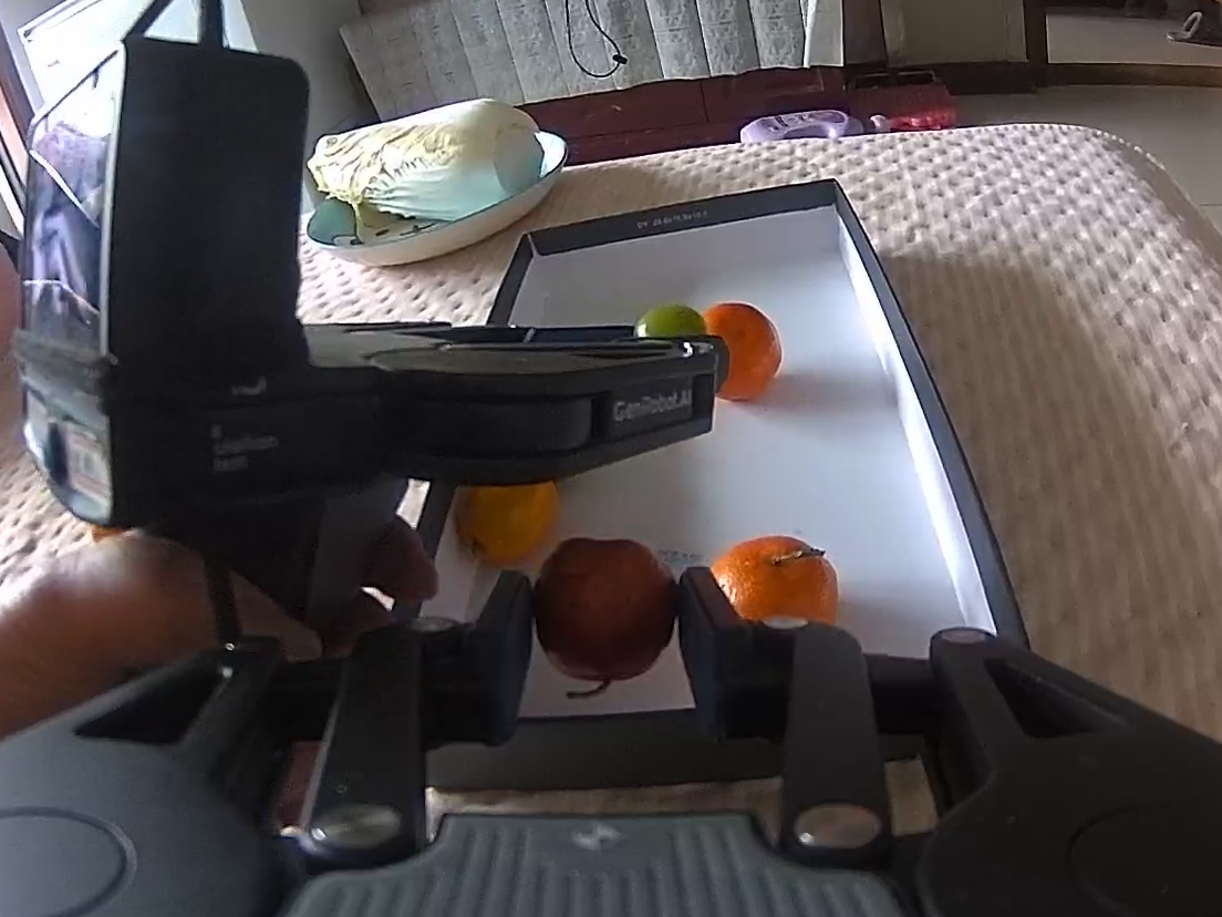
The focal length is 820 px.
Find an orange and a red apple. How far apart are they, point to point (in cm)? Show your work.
Orange: at (755, 354), depth ≈ 32.6 cm
Red apple: at (608, 599), depth ≈ 12.3 cm
Offset across the image ≈ 7.6 cm
Depth offset = 32.6 − 12.3 = 20.3 cm
Total distance = √(offset across the image² + depth offset²) = √(7.6² + 20.3²) = 21.7 cm
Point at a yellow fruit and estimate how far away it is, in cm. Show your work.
Position in the image: (504, 525)
Edges: (457, 529), (555, 522)
Size in the image = √((555 − 457)² + (529 − 522)²) = 98 px
Real size ≈ 3.6 cm
Depth = focal length × real size ÷ size in the image = 820 × 3.6 ÷ 98 = 30.1 cm
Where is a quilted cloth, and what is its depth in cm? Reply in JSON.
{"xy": [1204, 535], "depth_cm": 22.2}
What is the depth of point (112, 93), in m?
0.10
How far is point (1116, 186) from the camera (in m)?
0.43
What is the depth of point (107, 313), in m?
0.10
